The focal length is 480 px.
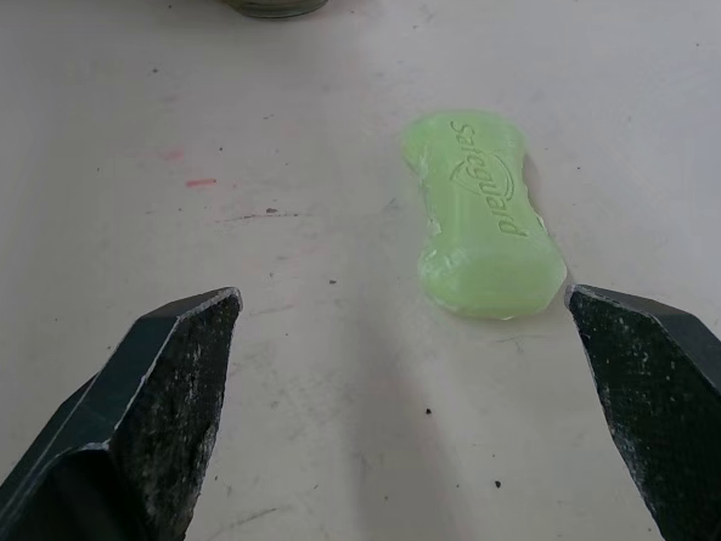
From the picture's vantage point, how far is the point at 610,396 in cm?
8.7

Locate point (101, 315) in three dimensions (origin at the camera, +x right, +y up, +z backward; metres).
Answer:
(-0.080, -0.014, -0.147)

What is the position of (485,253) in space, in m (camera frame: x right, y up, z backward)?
(0.039, 0.005, -0.147)

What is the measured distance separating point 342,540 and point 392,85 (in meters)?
0.19

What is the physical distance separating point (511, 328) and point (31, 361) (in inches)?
5.80

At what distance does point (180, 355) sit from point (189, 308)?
0.034 feet

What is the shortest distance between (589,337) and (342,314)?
0.262 feet

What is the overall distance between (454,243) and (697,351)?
0.09 m

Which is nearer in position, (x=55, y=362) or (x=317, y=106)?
(x=55, y=362)

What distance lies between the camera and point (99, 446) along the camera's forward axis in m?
0.06

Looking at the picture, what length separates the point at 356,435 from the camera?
5.25 inches

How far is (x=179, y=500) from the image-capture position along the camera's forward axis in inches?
2.78

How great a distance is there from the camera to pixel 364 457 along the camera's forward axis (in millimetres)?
130

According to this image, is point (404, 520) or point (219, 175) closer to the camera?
point (404, 520)

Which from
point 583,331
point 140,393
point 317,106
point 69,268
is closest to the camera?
point 140,393

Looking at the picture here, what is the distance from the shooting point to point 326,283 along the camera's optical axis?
161 mm

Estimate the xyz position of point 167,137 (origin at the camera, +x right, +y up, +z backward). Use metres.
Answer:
(-0.079, 0.054, -0.194)

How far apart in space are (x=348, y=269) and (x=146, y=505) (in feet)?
0.37

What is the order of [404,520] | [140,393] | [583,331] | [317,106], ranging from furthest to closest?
1. [317,106]
2. [404,520]
3. [583,331]
4. [140,393]

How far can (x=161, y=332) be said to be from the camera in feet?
0.23

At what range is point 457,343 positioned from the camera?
6.03 inches

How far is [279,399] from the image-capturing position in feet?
0.45
